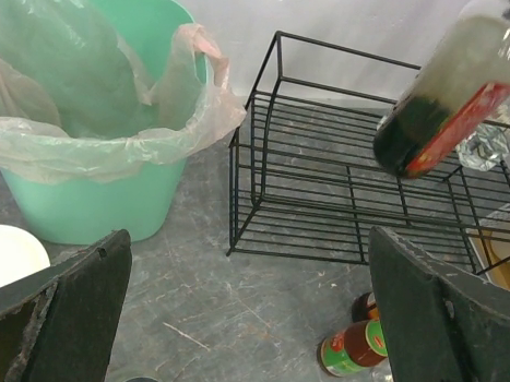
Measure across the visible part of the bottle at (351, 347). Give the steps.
Physical size ≈ 4.9 cm
Endpoints: (345, 330), (360, 370)
Size in the image = √((360 - 345)² + (370 - 330)²) = 43 px
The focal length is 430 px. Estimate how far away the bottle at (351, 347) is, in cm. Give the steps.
Depth = focal length × physical size / size in the image = 430 × 4.9 / 43 = 49.0 cm
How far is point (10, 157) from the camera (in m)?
0.355
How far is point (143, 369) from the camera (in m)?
0.512
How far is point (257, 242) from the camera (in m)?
0.645
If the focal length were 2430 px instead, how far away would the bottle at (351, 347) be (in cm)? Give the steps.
Depth = focal length × physical size / size in the image = 2430 × 4.9 / 43 = 276.9 cm
